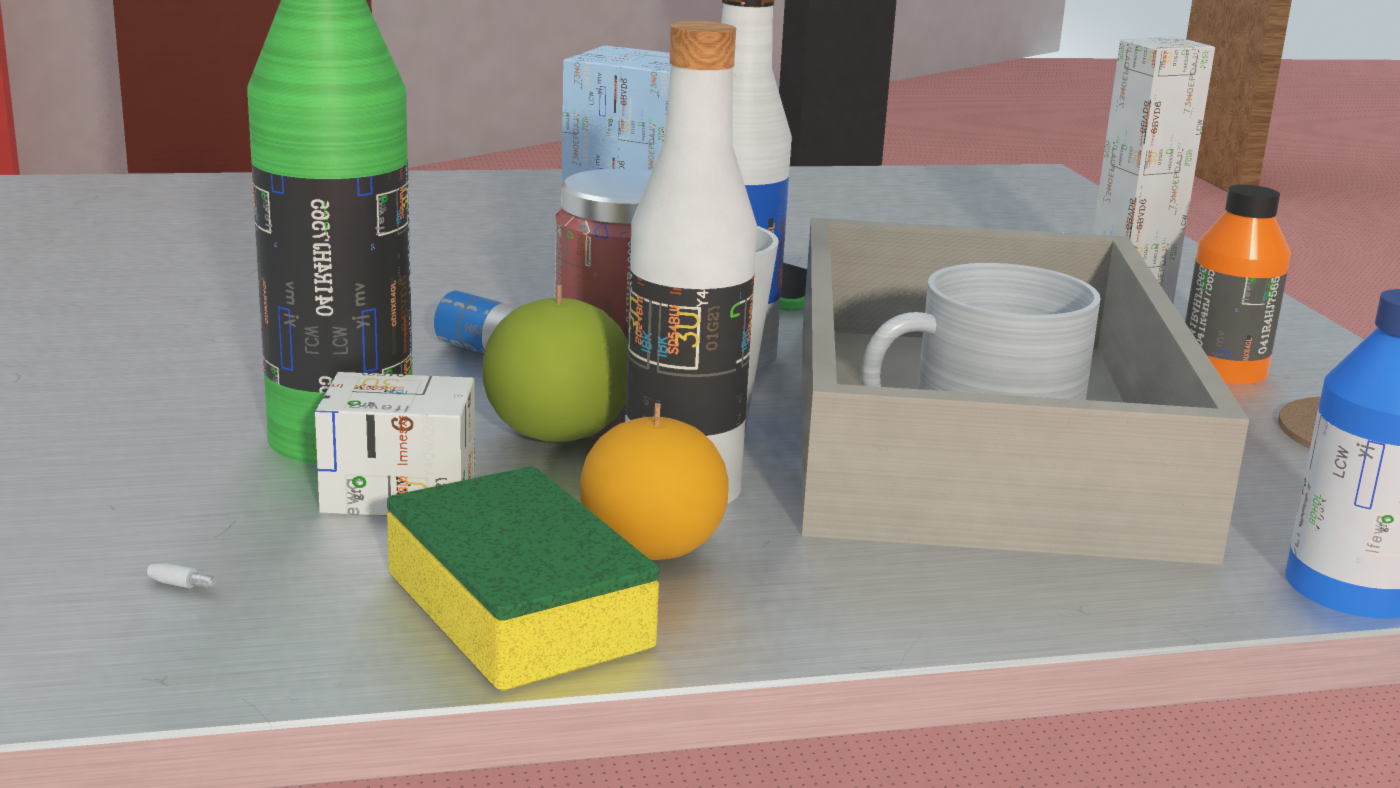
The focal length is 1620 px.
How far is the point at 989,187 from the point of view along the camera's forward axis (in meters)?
1.427

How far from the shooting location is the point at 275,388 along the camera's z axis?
2.706ft

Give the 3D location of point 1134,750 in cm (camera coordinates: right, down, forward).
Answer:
(45.6, 37.4, 170.0)

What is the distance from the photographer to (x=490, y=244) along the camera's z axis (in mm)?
1199

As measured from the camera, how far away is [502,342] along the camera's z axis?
84.0cm

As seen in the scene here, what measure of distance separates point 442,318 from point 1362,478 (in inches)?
20.80

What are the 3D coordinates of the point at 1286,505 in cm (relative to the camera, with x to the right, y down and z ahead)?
(30.3, 5.8, 83.7)

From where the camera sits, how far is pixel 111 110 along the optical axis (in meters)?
3.238

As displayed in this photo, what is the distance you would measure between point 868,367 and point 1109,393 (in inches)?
8.02

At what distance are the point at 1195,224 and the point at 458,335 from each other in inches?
117.86

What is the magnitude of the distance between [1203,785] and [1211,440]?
3.323 ft

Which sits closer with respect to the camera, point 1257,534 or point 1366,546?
point 1366,546

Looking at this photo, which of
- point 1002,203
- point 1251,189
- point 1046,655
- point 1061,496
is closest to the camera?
point 1046,655

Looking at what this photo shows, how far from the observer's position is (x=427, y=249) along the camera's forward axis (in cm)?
118.1

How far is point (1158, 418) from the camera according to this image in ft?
2.446

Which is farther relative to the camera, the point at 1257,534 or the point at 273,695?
the point at 1257,534

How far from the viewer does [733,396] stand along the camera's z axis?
2.580ft
